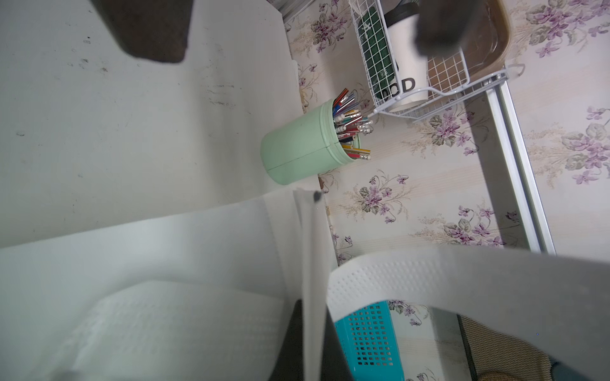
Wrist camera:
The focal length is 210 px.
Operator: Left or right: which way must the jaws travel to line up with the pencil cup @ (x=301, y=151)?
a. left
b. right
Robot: a. left
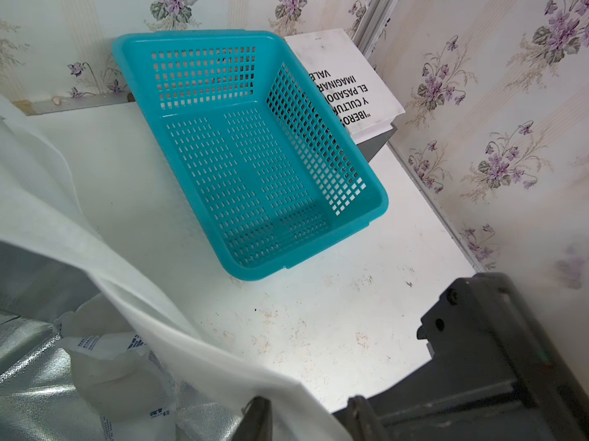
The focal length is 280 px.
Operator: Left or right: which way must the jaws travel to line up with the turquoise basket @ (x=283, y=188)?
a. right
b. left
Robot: b. left
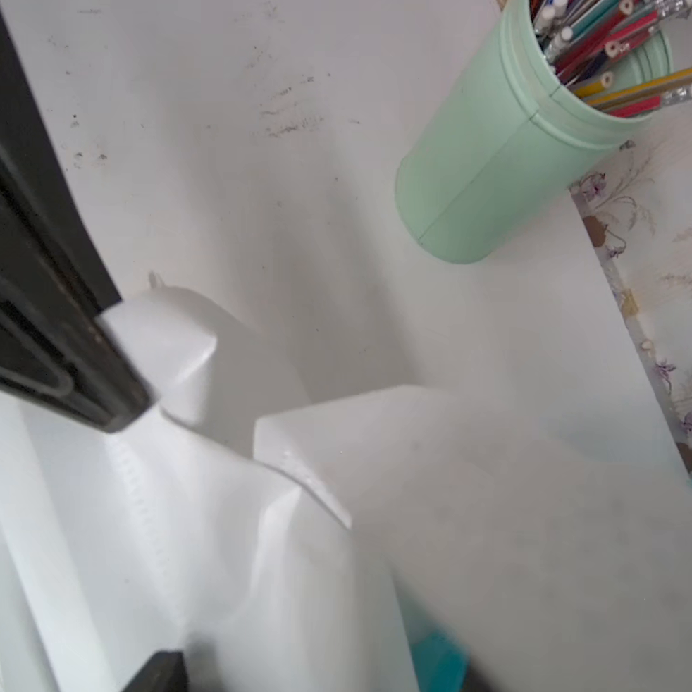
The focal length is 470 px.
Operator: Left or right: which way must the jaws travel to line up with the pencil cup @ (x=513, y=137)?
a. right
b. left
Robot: a. right
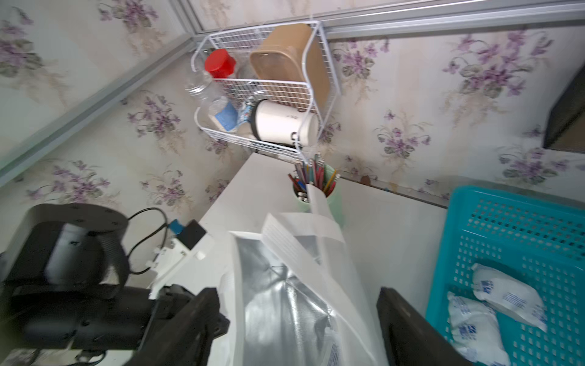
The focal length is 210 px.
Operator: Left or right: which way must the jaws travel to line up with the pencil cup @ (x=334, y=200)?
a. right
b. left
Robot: a. right
